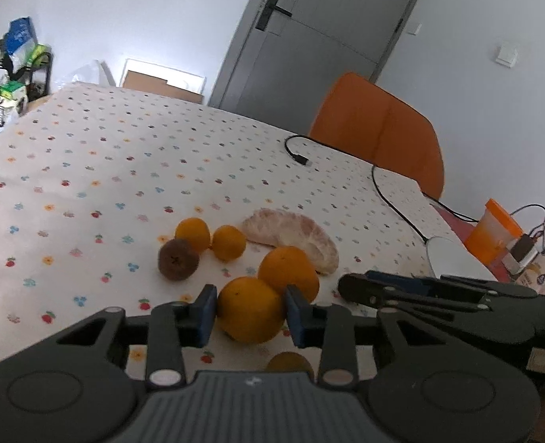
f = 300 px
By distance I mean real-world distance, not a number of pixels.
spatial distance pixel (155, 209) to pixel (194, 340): 5.7 in.
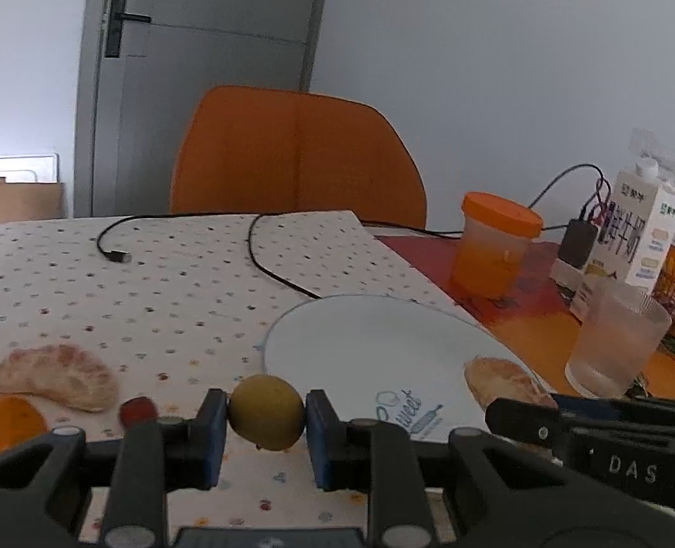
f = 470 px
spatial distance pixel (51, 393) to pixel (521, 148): 41.2 in.
